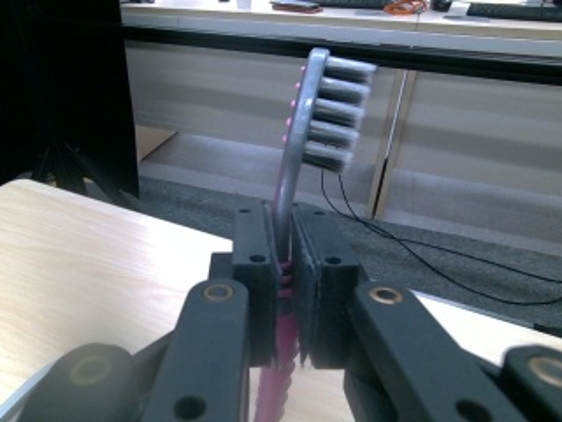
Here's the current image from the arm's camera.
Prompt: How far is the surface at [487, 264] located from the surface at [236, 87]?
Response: 4 ft.

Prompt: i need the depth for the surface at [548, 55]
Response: 3 ft.

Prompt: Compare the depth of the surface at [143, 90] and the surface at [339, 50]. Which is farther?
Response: The surface at [143, 90].

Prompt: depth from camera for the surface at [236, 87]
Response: 5 ft.

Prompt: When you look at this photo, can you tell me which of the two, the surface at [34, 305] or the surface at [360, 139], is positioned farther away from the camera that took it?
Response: The surface at [360, 139].

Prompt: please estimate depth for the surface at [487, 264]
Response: 5 ft.

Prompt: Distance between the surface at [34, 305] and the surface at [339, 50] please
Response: 3 ft.

